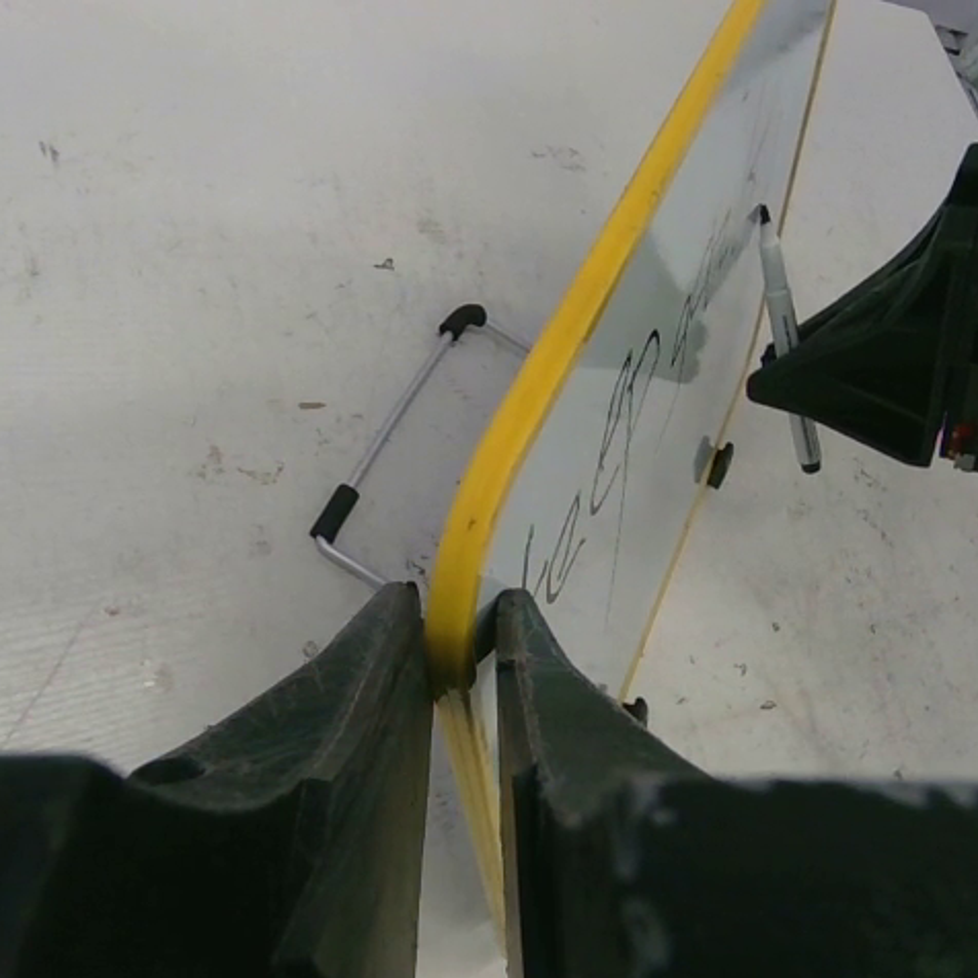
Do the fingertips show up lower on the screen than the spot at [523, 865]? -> no
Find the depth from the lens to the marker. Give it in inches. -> ~13.9 inches
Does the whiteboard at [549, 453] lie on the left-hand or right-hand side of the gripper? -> right
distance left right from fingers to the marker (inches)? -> right: 4.7 inches
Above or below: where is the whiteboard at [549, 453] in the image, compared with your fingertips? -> above
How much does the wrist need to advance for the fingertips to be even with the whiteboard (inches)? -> ~0.5 inches
